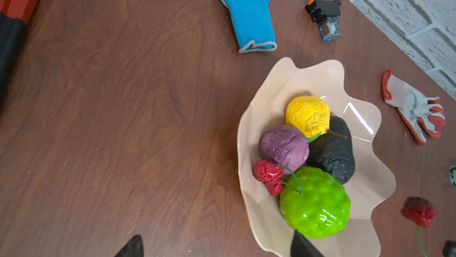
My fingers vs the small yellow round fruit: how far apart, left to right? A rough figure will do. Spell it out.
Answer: right twelve centimetres
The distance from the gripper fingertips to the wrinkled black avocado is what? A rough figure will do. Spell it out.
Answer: twenty-two centimetres
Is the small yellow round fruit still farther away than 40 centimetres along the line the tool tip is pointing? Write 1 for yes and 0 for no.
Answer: 0
